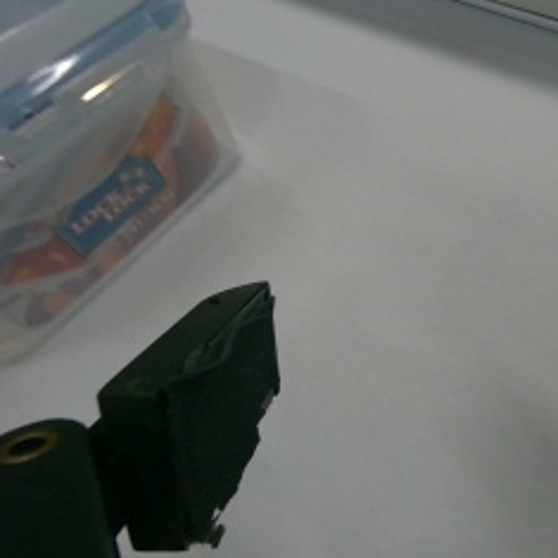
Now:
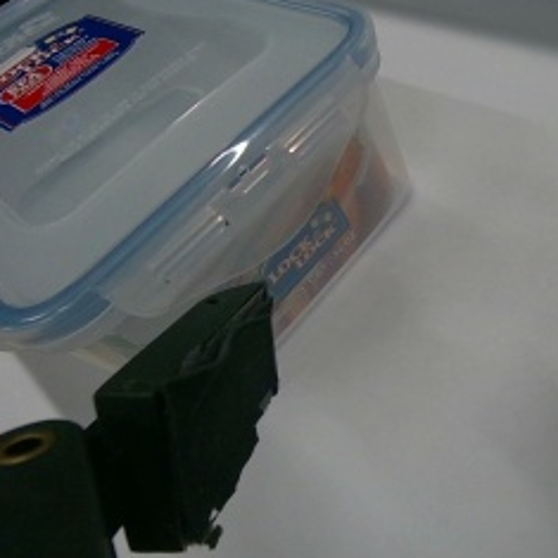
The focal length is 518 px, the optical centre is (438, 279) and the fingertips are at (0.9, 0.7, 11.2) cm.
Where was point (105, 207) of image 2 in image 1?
out of view
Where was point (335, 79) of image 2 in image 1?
[133, 35]
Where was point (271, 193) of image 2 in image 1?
[64, 140]
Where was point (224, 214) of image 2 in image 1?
[6, 155]
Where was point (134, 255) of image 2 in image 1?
out of view
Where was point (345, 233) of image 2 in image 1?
[162, 192]
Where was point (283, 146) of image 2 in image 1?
[75, 95]
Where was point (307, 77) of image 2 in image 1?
[105, 29]
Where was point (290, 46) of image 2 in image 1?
[88, 3]
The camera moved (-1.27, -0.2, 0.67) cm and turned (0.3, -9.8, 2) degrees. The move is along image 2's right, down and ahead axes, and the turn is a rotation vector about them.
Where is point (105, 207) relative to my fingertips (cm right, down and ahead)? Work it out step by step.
Same point in image 1: out of view, so can't triangulate
Estimated depth ≈ 12.4 cm
Right of the camera = (x - centre x) · depth / focal length = (105 - 438) · 12.4 / 518 = -8.0 cm
Down from the camera = (y - centre y) · depth / focal length = (207 - 279) · 12.4 / 518 = -1.7 cm
Offset = (right, down, depth) - fingertips = (-8.0, -1.7, 12.4) - (0.9, 0.7, 11.2) = (-8.9, -2.4, 1.2) cm
If I closed now, would that point be between the fingertips? no
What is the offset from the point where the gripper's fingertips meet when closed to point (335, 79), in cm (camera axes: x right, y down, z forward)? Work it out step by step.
Same point in image 1: (133, 35)
Lens distortion: too large to triangulate
Estimated depth ≈ 13.7 cm
Right of the camera = (x - centre x) · depth / focal length = (335 - 438) · 13.7 / 518 = -2.7 cm
Down from the camera = (y - centre y) · depth / focal length = (79 - 279) · 13.7 / 518 = -5.3 cm
Offset = (right, down, depth) - fingertips = (-2.7, -5.3, 13.7) - (0.9, 0.7, 11.2) = (-3.6, -6.0, 2.5) cm
If I closed now, would that point be between the fingertips? no
